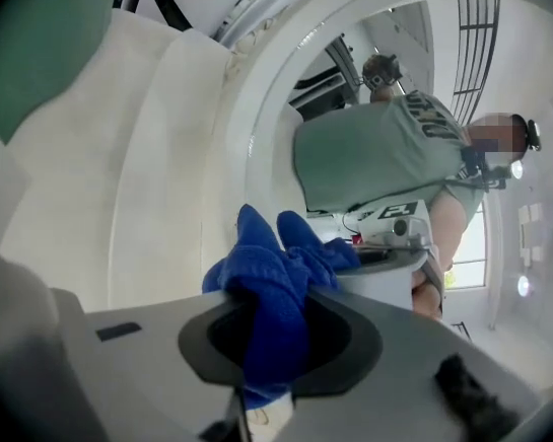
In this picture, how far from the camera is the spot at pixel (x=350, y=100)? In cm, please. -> 60.7 centimeters
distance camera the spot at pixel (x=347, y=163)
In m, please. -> 0.458 meters
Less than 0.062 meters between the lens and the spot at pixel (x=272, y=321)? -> nope
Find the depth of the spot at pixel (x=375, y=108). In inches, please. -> 15.1 inches
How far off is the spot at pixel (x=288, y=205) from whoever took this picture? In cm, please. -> 51.7 centimeters
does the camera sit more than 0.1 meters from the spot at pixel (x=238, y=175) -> yep
